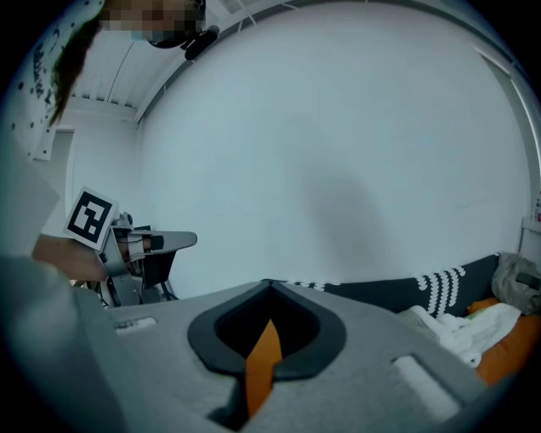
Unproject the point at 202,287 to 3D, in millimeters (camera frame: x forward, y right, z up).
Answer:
(844, -520, -547)

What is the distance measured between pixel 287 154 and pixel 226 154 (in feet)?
1.104

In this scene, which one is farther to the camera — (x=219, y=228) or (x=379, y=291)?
(x=219, y=228)

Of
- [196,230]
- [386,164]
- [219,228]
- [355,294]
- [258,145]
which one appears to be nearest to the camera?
[386,164]

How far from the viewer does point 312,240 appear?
19.96 inches

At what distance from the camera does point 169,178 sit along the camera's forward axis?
34.67 inches

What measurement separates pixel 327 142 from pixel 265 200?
35.2 cm

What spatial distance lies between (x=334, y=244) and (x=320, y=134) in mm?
443

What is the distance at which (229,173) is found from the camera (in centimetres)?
63.3

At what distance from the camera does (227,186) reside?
0.645 m

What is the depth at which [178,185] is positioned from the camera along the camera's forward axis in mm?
832

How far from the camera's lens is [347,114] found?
0.386 meters

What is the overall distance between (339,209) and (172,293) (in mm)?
1833

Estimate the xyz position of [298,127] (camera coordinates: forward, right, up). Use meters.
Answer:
(0.473, 0.116, 0.377)

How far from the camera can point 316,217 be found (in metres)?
0.492

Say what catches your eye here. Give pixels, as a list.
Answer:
- orange fabric (264, 361)

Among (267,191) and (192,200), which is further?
(192,200)

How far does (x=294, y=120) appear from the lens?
473mm
